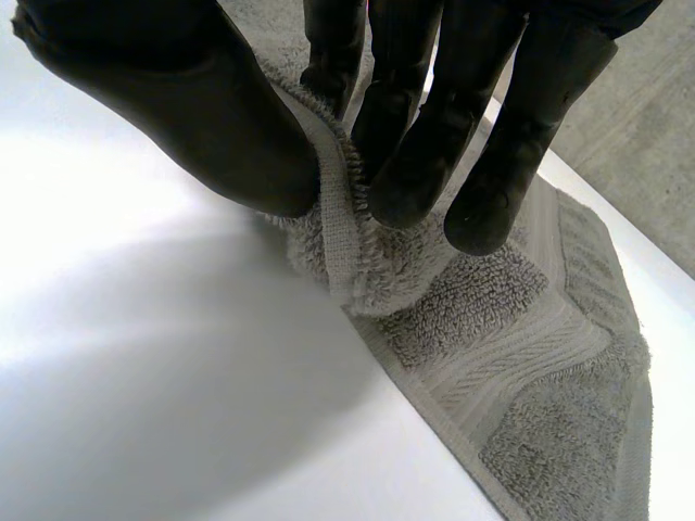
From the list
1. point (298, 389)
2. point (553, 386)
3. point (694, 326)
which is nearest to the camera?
point (298, 389)

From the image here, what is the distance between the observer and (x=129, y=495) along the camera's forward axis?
0.101 meters

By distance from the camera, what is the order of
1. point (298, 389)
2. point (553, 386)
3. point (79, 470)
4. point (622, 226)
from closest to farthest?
point (79, 470) → point (298, 389) → point (553, 386) → point (622, 226)

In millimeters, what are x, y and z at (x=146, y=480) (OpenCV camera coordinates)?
(-49, 55, 104)

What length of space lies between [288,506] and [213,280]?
0.235ft

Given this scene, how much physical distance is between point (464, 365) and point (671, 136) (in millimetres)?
554

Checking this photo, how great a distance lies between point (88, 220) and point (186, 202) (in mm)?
32

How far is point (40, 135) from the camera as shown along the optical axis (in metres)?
0.148

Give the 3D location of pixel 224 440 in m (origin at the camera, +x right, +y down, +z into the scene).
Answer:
(-0.033, 0.050, 0.116)

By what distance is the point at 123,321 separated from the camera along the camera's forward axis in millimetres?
124

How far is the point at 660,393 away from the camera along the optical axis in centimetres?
27.1

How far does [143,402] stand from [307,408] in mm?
46

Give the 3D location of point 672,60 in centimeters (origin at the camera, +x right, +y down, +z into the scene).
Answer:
(40.8, -24.4, 52.6)

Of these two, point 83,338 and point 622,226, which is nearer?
point 83,338

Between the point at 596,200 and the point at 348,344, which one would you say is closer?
the point at 348,344

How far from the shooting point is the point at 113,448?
0.105m

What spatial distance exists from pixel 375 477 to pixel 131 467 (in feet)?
0.221

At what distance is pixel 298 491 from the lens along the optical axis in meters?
0.117

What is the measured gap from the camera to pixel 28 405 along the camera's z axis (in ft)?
0.342

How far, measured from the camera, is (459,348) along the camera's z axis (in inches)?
6.68

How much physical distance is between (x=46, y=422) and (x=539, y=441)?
16.2 cm

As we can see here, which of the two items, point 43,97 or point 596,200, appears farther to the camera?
point 596,200

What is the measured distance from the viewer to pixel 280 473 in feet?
0.385
